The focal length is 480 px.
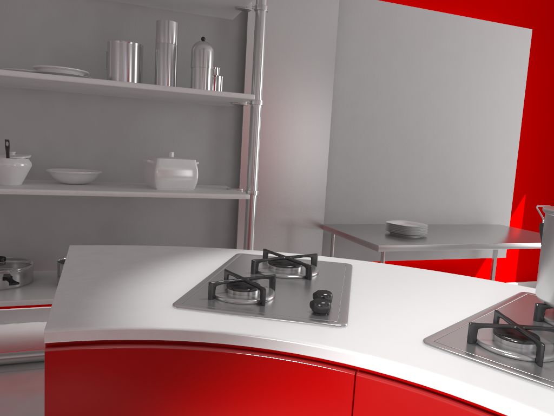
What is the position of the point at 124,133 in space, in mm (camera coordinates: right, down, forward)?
(-889, -433, 2791)

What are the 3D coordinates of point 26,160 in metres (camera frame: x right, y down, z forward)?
(-1.19, -0.23, 2.27)

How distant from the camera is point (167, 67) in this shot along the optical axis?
7.81 ft

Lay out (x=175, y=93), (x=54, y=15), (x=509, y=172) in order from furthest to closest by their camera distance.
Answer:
1. (x=509, y=172)
2. (x=54, y=15)
3. (x=175, y=93)

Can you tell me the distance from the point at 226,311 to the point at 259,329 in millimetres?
84

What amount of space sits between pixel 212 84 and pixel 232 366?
1.95m

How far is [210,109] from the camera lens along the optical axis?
9.65 feet

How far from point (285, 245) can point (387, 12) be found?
1.73 meters

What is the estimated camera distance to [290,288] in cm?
96

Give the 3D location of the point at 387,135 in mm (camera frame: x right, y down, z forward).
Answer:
(778, -514, 3392)

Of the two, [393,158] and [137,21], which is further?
[393,158]

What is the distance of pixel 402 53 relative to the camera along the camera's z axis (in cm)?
335

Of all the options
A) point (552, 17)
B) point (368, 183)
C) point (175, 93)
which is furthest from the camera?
point (552, 17)

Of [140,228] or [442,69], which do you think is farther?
[442,69]

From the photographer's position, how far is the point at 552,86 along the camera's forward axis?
4245 millimetres

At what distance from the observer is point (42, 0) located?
2.56m

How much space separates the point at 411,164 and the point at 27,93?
2.52m

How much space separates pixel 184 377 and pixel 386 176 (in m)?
2.89

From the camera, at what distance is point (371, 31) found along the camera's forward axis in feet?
10.6

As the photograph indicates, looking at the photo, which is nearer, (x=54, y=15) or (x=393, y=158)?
(x=54, y=15)

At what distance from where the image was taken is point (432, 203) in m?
3.60

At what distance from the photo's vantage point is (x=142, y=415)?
2.44ft

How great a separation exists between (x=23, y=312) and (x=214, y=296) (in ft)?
8.63
